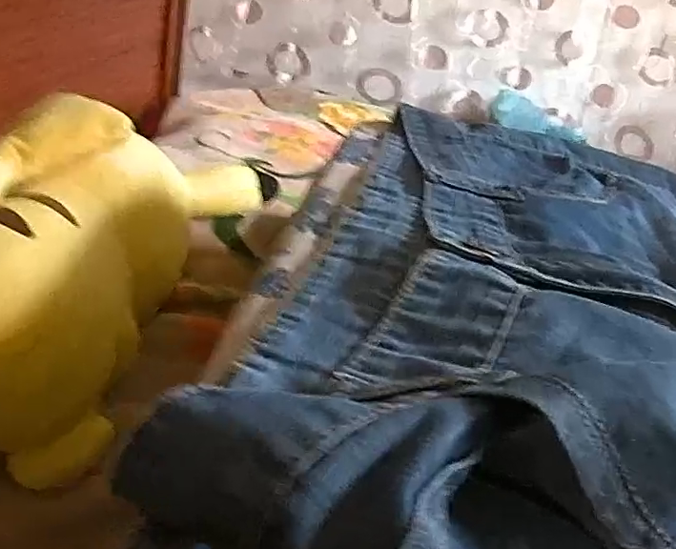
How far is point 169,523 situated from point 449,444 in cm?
6.8

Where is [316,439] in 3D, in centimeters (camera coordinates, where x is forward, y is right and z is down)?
(11.9, -0.5, 3.4)

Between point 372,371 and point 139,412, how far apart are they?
0.966 ft

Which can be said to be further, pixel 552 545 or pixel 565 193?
pixel 565 193

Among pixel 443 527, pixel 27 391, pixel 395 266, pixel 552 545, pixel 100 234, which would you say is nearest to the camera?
pixel 443 527

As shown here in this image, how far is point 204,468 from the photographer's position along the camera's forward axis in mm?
122

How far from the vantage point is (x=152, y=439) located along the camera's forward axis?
0.426ft

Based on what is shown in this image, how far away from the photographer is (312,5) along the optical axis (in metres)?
1.907

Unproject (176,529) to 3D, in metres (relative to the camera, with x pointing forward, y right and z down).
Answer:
(0.126, -0.039, 0.059)

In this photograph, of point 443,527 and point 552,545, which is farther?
point 552,545

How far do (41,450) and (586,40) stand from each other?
6.755 ft

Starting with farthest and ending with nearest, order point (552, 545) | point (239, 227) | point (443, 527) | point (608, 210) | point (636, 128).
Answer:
point (636, 128), point (239, 227), point (608, 210), point (552, 545), point (443, 527)

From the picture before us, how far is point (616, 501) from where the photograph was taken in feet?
0.428

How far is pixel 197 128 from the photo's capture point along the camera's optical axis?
0.932m

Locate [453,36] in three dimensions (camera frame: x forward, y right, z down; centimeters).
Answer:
(190.4, 38.4, -84.0)

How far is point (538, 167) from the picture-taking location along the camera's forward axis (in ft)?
1.407

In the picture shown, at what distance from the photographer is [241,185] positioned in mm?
665

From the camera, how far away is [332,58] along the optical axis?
199.3 cm

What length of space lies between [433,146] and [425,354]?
9.89 inches

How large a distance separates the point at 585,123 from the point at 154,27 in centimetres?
155.3

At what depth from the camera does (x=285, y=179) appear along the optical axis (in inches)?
32.62

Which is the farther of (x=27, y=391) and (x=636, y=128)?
(x=636, y=128)

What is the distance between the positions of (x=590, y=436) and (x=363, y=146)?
298mm
